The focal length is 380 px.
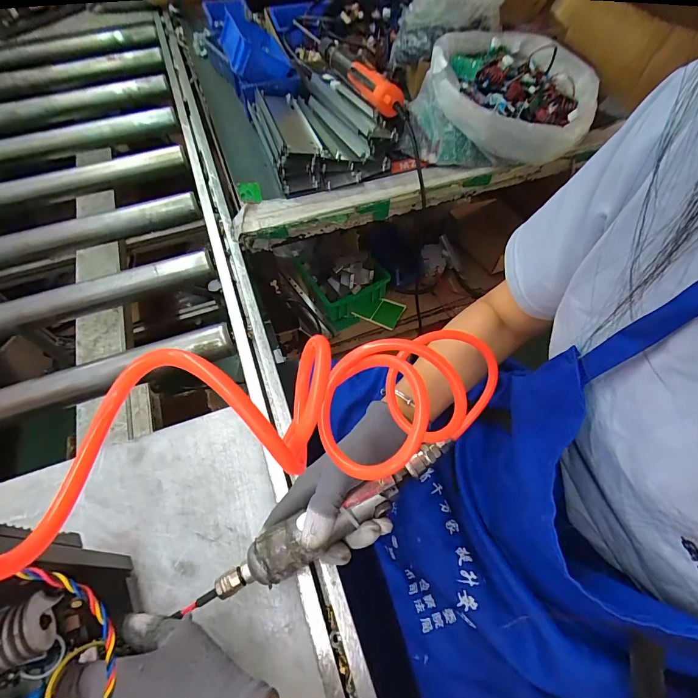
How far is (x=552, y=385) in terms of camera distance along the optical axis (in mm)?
297

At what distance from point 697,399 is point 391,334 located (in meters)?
0.77

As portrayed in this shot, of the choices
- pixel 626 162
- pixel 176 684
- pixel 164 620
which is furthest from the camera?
pixel 164 620

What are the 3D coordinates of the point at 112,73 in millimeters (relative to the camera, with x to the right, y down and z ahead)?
(-604, -706, 963)

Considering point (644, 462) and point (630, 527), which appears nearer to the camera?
point (644, 462)

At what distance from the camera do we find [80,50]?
3.725ft

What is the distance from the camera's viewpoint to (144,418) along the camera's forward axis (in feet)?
2.26

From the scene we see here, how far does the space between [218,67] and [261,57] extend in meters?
0.23

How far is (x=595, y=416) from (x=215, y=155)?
2.352 ft

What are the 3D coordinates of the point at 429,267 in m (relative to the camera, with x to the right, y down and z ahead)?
(0.212, -0.215, 0.996)

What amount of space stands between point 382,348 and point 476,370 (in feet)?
0.61

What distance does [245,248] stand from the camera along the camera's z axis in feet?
1.90

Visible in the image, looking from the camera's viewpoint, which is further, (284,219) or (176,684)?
(284,219)

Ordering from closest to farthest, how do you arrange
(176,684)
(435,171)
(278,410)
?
1. (176,684)
2. (278,410)
3. (435,171)

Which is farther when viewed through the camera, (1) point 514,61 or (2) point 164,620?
(1) point 514,61

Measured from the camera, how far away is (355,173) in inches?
24.23

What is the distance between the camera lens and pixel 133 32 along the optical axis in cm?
112.9

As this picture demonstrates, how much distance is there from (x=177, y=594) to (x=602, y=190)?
1.563ft

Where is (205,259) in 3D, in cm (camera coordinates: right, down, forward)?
(-22.5, -14.1, 58.9)

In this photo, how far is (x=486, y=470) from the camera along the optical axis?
44.2 cm

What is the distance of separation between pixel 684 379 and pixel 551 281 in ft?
0.44

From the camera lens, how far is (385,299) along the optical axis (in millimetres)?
971

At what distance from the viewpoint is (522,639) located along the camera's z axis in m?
0.37
